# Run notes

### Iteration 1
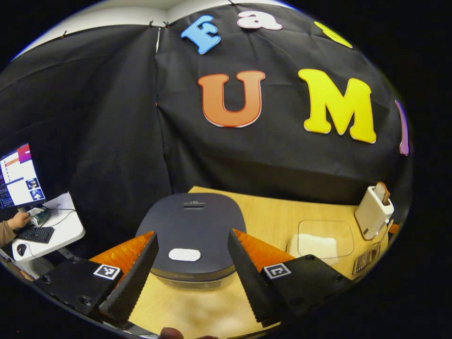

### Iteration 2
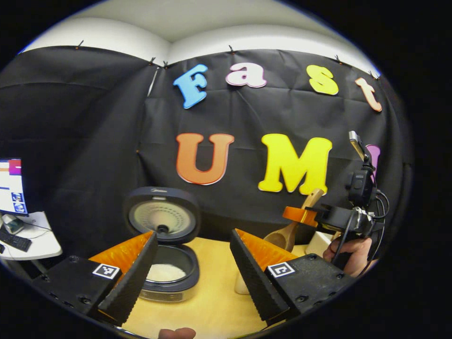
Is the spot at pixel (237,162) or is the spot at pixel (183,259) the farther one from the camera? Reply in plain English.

The spot at pixel (237,162) is more distant.

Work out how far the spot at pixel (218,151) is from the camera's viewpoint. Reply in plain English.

Somewhere near 29.1 in.

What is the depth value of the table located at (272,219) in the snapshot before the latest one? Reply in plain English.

Somewhere near 20.1 in.

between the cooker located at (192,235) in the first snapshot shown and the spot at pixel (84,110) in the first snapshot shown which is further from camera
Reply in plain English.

That's the spot at pixel (84,110) in the first snapshot shown.

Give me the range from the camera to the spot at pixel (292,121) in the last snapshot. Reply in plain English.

Around 23.8 in.

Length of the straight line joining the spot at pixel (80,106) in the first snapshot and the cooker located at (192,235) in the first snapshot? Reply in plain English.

About 32.6 in.

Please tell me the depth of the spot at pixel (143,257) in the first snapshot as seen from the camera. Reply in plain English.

Close to 3.2 in.

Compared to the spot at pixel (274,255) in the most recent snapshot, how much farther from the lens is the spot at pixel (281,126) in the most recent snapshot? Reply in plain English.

It's 20.9 in farther away.

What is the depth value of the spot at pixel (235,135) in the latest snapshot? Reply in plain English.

I'd estimate 28.2 in.

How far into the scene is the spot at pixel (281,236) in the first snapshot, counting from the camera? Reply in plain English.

It's 16.7 in away.

